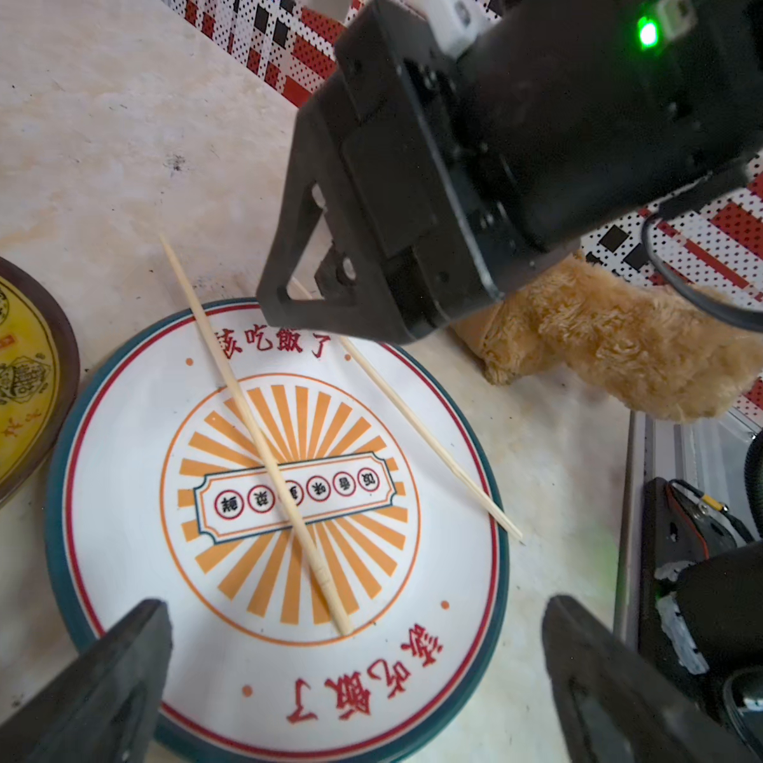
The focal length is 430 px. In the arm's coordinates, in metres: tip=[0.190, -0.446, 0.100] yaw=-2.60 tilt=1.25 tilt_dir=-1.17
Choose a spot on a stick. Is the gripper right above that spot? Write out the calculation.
Stick: at (311, 552)
Where the gripper would land: (268, 686)
Offset right in the image ≈ 0.013 m
Offset up in the image ≈ 0.047 m
Image right, in the arm's axes = (cos(yaw), sin(yaw)) = (cos(-2.60), sin(-2.60)) = (-0.857, -0.516)
Image up, in the arm's axes = (-sin(yaw), cos(yaw)) = (0.516, -0.857)
Move = offset right * image right + offset up * image up = 0.013 * (-0.857, -0.516) + 0.047 * (0.516, -0.857) = (0.013, -0.047) m
Target = tip + move = (0.190, -0.446) + (0.013, -0.047) = (0.203, -0.493) m
Distance to move = sqrt(0.013^2 + (-0.047)^2) = 0.049 m
Lined up (within 0.02 m)? 0.049 >= 0.02, so no
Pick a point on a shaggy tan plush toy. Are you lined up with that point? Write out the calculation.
Shaggy tan plush toy: at (638, 343)
Where the gripper would land: (268, 686)
Offset right in the image ≈ 0.165 m
Offset up in the image ≈ 0.146 m
Image right, in the arm's axes = (cos(yaw), sin(yaw)) = (cos(-2.60), sin(-2.60)) = (-0.857, -0.516)
Image up, in the arm's axes = (-sin(yaw), cos(yaw)) = (0.516, -0.857)
Move = offset right * image right + offset up * image up = 0.165 * (-0.857, -0.516) + 0.146 * (0.516, -0.857) = (-0.066, -0.210) m
Target = tip + move = (0.190, -0.446) + (-0.066, -0.210) = (0.124, -0.656) m
Distance to move = sqrt((-0.066)^2 + (-0.210)^2) = 0.220 m
Lined up (within 0.02 m)? 0.220 >= 0.02, so no
